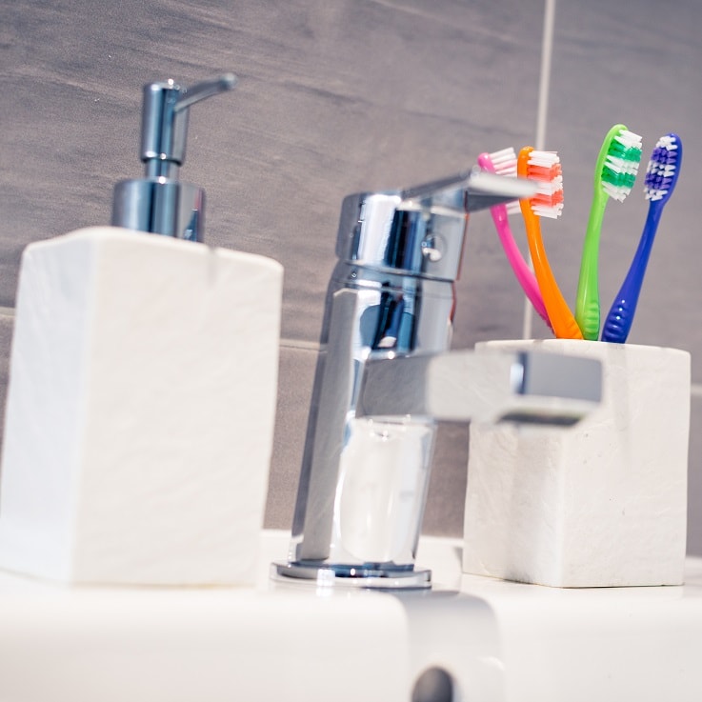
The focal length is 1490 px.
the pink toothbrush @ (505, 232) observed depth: 0.64 meters
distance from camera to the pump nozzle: 0.53 meters
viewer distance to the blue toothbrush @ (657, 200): 0.63 meters
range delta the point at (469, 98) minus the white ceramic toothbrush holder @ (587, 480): 0.12 meters
